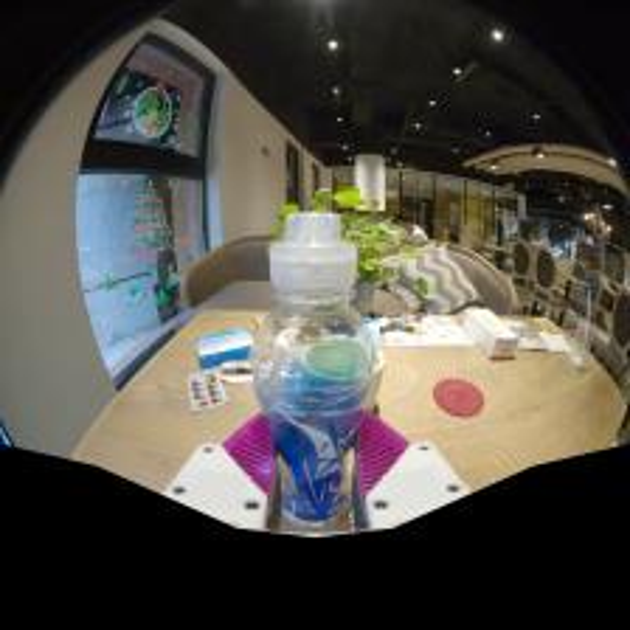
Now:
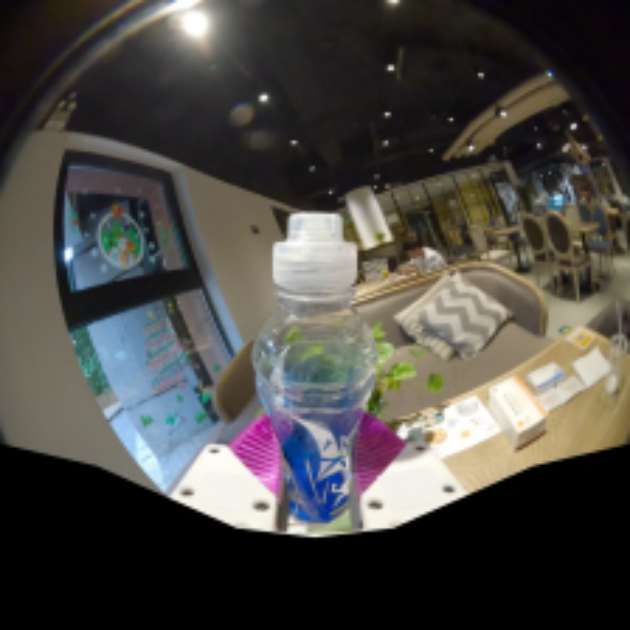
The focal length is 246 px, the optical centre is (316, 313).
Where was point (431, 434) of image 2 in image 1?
[412, 328]
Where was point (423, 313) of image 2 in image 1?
[403, 265]
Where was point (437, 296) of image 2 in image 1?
[420, 256]
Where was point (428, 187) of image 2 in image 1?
[438, 181]
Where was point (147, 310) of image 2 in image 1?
[149, 180]
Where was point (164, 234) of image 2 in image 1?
[189, 122]
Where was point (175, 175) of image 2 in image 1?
[219, 79]
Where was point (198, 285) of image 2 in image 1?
[200, 177]
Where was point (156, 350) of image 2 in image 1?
[143, 218]
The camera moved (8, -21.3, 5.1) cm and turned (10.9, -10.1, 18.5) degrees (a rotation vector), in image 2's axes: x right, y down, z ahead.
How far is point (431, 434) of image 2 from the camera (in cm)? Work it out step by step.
In image 1: (412, 328)
Lens distortion: too large to triangulate
Depth by eye ≈ 43.3 cm
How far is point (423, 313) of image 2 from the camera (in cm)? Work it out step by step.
In image 1: (403, 265)
Lens distortion: too large to triangulate
Depth by eye ≈ 121.9 cm
